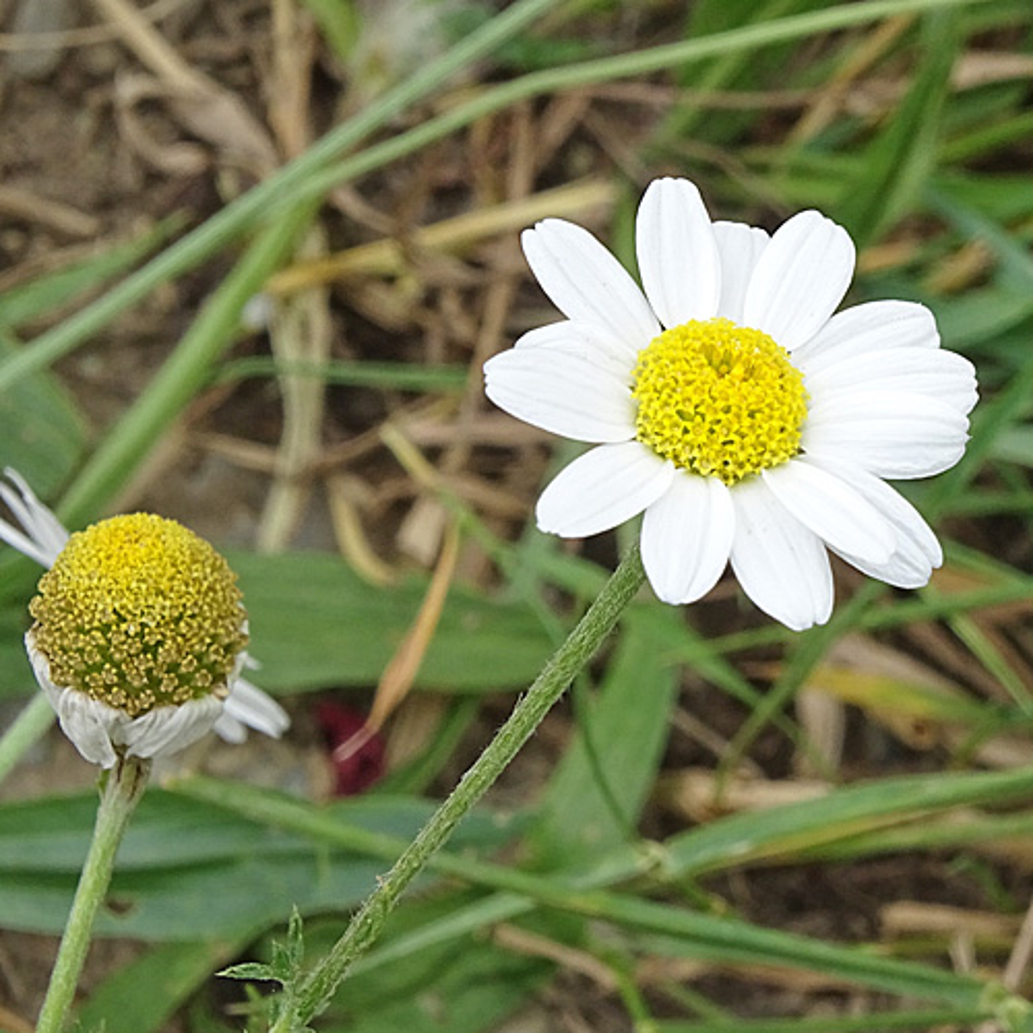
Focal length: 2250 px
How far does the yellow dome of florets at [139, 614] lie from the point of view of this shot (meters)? 0.12 m
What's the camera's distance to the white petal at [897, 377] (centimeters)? 12 cm
